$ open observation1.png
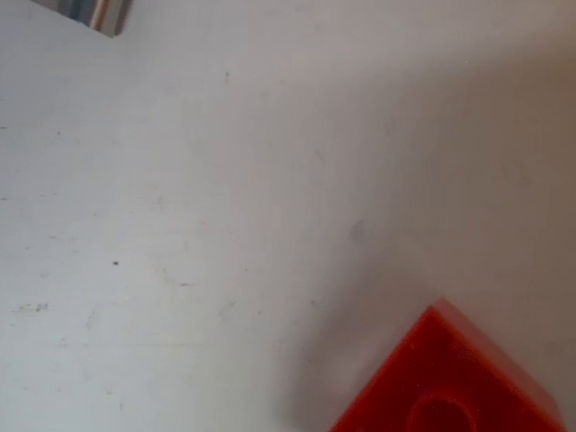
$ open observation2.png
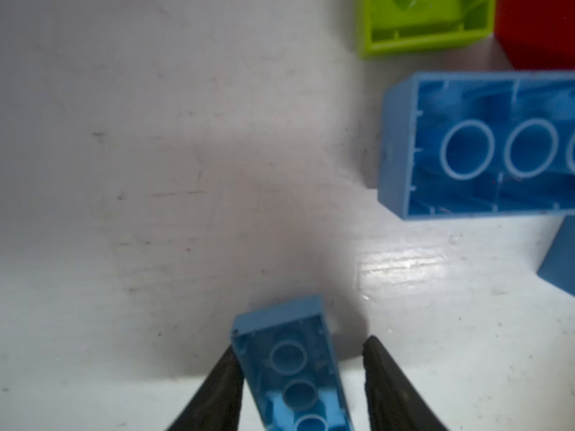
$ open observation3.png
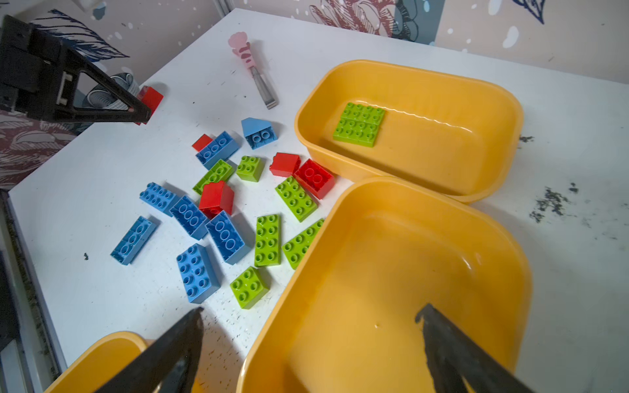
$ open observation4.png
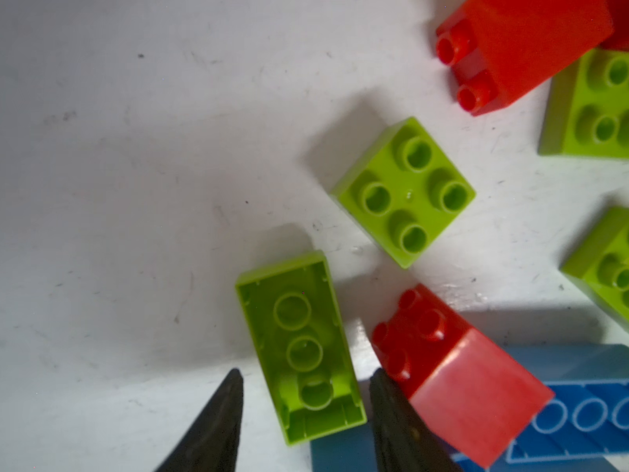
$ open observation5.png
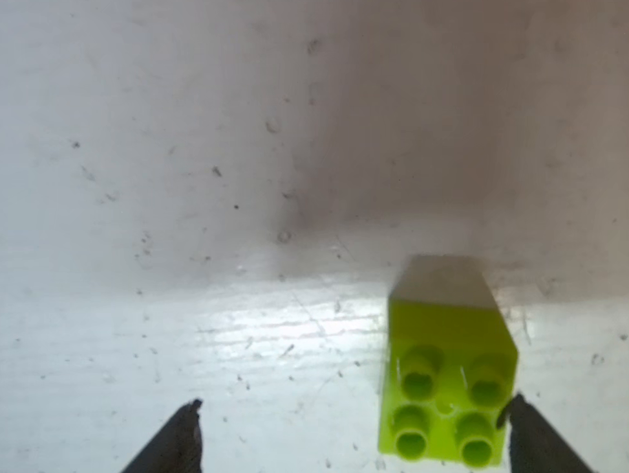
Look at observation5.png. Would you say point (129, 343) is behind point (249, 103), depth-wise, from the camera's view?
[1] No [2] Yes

[2]

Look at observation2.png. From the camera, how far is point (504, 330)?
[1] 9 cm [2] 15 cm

[1]

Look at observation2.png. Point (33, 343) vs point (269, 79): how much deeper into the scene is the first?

3 cm

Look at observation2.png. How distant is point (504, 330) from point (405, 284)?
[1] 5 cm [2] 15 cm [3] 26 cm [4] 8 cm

[1]

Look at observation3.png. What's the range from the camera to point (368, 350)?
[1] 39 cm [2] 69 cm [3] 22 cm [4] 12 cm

[3]

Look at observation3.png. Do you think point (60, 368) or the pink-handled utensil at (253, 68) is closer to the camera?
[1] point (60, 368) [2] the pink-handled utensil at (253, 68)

[1]

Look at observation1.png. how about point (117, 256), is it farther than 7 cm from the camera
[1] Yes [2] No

[1]

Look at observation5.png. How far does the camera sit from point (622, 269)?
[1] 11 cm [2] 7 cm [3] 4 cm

[1]

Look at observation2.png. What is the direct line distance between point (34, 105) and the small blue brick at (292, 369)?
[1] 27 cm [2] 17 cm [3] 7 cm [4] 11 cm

[4]

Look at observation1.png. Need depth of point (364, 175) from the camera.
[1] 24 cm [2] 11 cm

[2]

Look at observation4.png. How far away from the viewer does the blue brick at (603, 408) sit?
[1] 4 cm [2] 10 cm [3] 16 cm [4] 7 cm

[2]

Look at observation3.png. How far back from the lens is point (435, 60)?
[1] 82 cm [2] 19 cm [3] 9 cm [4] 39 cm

[4]

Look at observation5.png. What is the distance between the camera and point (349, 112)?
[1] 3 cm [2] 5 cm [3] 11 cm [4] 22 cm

[3]

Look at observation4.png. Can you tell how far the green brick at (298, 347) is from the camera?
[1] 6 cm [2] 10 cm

[2]

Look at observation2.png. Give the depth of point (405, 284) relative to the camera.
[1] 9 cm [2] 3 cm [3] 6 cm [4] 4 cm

[1]

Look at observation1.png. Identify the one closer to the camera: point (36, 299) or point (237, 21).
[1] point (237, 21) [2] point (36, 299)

[1]

